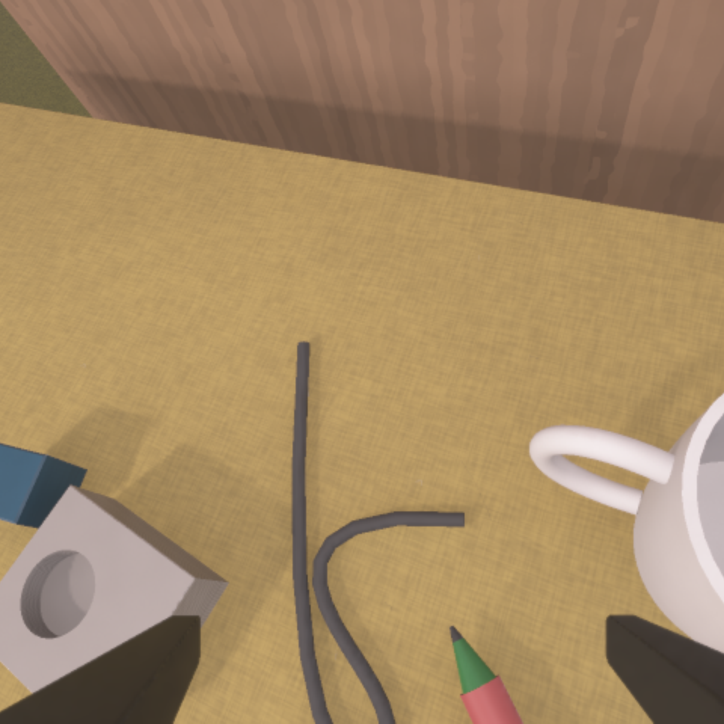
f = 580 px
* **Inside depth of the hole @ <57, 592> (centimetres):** 1.2 cm
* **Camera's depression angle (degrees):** 64 deg
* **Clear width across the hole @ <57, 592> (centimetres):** 3.5 cm
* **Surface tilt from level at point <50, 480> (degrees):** 90 deg
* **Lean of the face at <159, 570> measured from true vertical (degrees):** 90 deg
